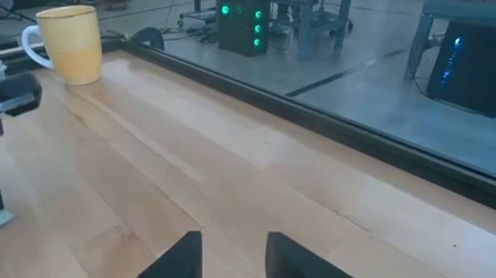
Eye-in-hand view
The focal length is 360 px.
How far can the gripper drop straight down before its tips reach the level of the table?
approximately 119 mm

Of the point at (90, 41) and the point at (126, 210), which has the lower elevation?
the point at (126, 210)

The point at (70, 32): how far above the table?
approximately 82 mm

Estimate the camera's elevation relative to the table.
approximately 200 mm

